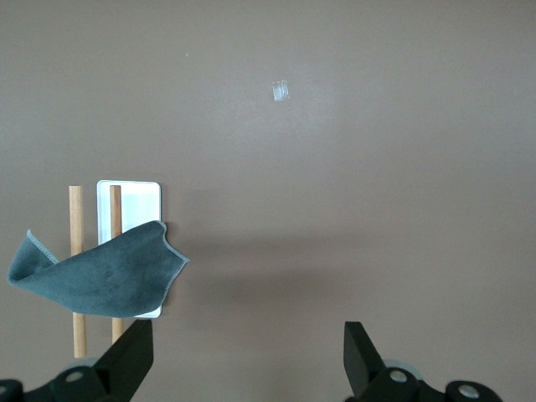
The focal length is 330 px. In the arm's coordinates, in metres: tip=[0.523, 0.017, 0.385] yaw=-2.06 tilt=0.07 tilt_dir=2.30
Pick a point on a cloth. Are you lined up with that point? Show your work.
Cloth: at (121, 278)
Going straight down, the gripper lands at: (270, 206)
Error right in the picture: about -0.208 m
Error up in the picture: about -0.082 m
Picture right, in the arm's axes = (cos(yaw), sin(yaw)) = (cos(-2.06), sin(-2.06)) = (-0.470, -0.883)
Picture up, in the arm's axes = (-sin(yaw), cos(yaw)) = (0.883, -0.470)
Move = error right * picture right + error up * picture up = -0.208 * (-0.470, -0.883) + (-0.082) * (0.883, -0.470) = (0.025, 0.222) m
Target = tip + move = (0.523, 0.017) + (0.025, 0.222) = (0.548, 0.239) m
Distance to move = sqrt(0.025^2 + 0.222^2) = 0.223 m
Lined up (within 0.02 m)? 0.223 >= 0.02, so no
